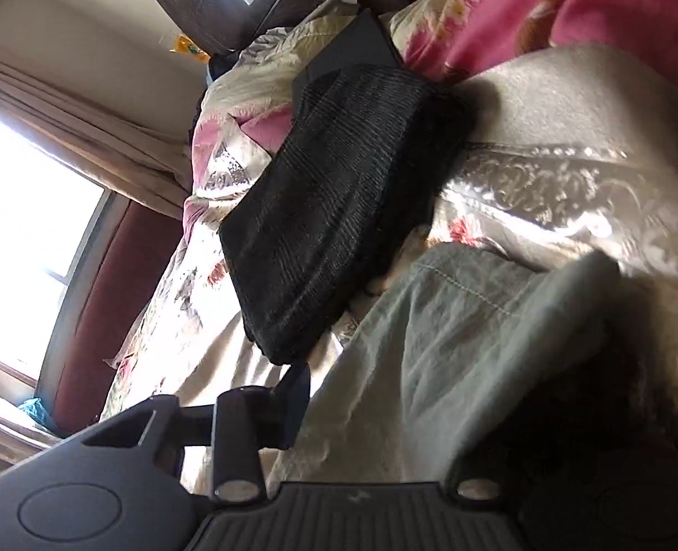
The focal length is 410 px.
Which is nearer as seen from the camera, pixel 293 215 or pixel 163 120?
pixel 293 215

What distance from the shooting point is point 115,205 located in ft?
6.972

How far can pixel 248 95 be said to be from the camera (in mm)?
637

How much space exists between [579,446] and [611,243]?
0.177 feet

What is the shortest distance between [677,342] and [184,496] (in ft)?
0.325

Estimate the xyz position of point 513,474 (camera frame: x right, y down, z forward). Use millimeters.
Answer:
(30, 35, 61)

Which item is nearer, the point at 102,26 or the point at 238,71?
the point at 238,71

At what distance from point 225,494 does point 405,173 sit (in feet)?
0.619

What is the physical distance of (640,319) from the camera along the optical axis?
7.6 cm

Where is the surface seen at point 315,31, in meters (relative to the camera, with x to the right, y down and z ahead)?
(-0.038, -0.360, 0.532)

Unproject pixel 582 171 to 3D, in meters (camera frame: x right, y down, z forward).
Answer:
(0.072, -0.031, 0.105)

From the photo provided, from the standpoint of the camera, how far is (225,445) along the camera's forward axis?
6.9cm

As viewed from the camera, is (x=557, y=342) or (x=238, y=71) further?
(x=238, y=71)

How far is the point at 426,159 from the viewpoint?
209 mm

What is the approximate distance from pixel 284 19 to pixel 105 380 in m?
2.167

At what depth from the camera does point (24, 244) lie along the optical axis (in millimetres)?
2035

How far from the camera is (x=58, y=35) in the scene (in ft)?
5.474

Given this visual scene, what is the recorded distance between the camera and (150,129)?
6.633 feet

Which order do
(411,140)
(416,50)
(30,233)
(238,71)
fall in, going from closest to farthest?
1. (411,140)
2. (416,50)
3. (238,71)
4. (30,233)

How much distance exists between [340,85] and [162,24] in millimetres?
1629

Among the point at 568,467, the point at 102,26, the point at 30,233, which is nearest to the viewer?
the point at 568,467

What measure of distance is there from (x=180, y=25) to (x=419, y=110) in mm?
1358

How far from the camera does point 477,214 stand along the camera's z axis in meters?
0.166
